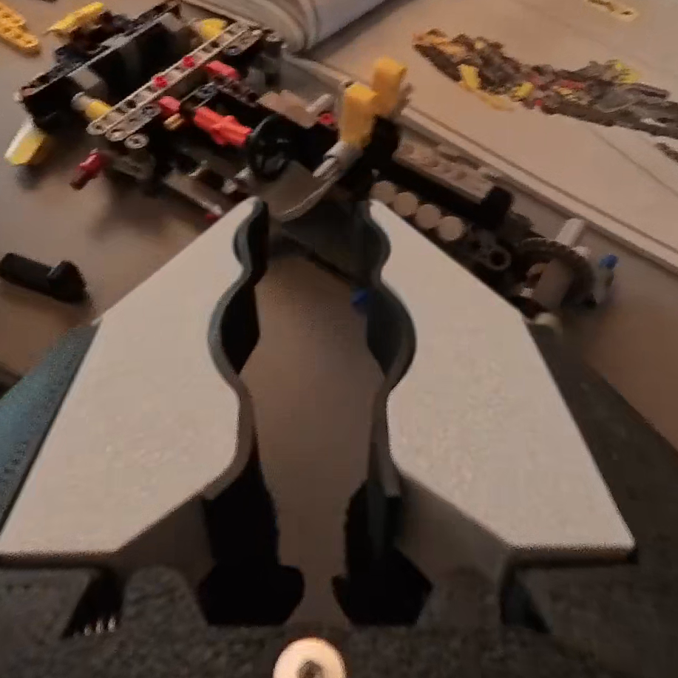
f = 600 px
Tell me if point (202, 285) is nearer to the camera than 67 millimetres.
=> No
Tell me if point (197, 251) is nearer to the camera than 200 millimetres.
=> Yes
Tell me if point (576, 103) is nearer to the camera than 100 millimetres.
=> No
Tell me if point (505, 388) is nearer to the camera than 180 millimetres.
=> Yes
